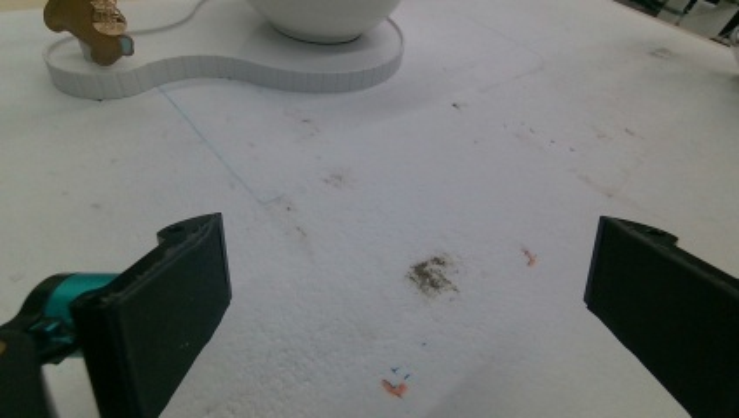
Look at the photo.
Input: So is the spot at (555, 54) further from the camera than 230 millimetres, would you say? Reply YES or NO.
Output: YES.
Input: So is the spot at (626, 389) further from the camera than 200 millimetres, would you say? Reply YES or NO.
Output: NO.
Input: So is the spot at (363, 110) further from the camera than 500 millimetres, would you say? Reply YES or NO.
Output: NO.
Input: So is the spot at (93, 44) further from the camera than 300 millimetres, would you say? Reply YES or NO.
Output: NO.
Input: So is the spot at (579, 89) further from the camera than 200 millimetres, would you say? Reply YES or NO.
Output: YES.
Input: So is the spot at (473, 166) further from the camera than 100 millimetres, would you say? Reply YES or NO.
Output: YES.
